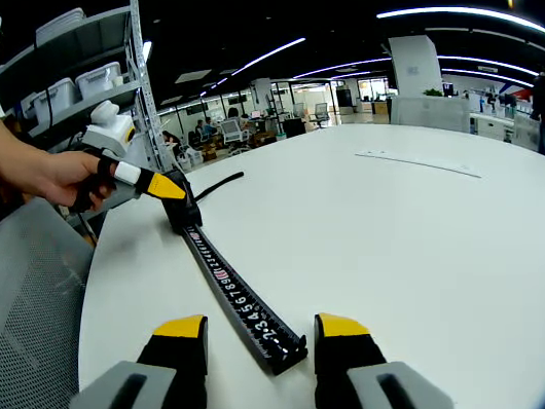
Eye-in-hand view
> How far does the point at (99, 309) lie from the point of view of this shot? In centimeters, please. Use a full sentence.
The depth of the point at (99, 309) is 16.1 centimetres.
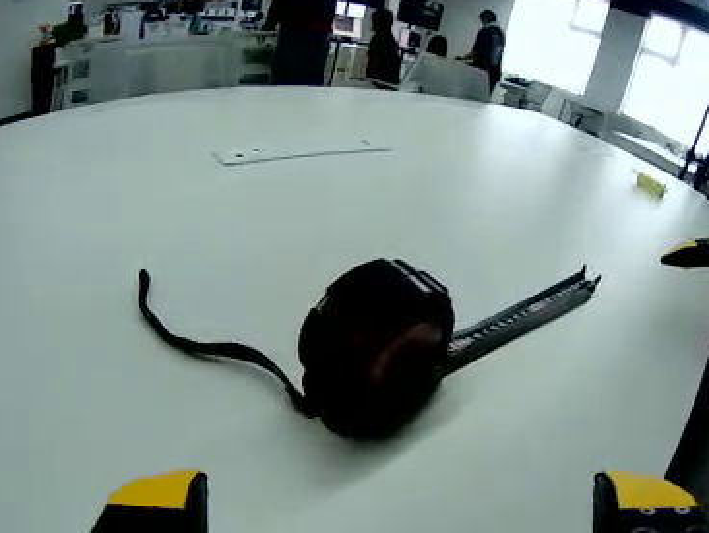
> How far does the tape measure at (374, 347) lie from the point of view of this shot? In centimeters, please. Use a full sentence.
The depth of the tape measure at (374, 347) is 18.7 centimetres.
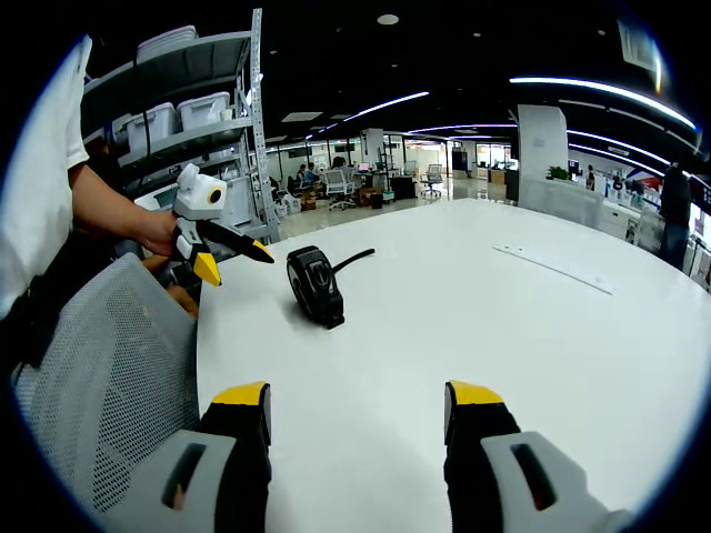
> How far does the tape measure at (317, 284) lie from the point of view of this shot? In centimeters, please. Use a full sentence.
The depth of the tape measure at (317, 284) is 26.9 centimetres.
